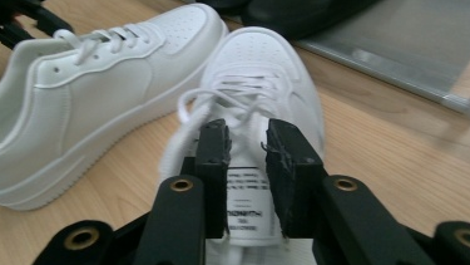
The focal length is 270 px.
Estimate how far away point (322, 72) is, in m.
0.28
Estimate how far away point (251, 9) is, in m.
0.30
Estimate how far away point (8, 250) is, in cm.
22.8
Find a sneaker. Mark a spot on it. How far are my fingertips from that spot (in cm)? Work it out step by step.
Where the fingertips would meet: at (246, 143), depth ≈ 11.2 cm
Sneaker: at (88, 86), depth ≈ 21.4 cm
Forward = object depth − fingertip depth = 21.4 − 11.2 = 10.2 cm
Right of the fingertips ≈ -11.7 cm
Down from the fingertips ≈ -3.9 cm
Total distance = √(forward² + right² + down²) = √(10.2² + (-11.7)² + (-3.9)²) = 16.0 cm
